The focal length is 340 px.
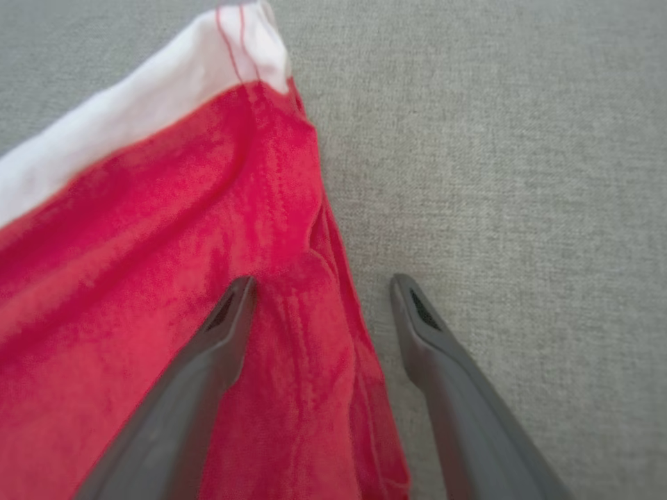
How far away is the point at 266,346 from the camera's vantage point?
3.78 inches

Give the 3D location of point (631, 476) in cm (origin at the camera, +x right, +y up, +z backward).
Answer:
(7.2, -5.5, -7.5)

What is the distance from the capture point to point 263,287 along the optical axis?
0.336 feet

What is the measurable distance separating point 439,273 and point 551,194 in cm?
4.2

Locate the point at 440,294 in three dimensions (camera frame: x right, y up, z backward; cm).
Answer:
(2.9, -1.2, -9.3)

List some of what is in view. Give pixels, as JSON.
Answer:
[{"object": "garment", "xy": [98, 278]}]

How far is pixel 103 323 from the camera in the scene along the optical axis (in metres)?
0.104

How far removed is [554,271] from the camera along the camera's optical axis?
0.303 ft

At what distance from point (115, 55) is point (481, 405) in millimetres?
182

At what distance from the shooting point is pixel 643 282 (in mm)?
89

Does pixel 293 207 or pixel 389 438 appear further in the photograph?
pixel 293 207

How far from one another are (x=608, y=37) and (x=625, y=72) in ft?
0.058

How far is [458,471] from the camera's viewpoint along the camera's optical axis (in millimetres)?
59

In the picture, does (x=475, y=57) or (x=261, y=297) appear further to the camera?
(x=475, y=57)

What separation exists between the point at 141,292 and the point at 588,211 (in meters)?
0.137

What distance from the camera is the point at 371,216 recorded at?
0.339ft

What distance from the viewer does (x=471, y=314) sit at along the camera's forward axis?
9.0 cm

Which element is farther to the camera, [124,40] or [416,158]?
[124,40]
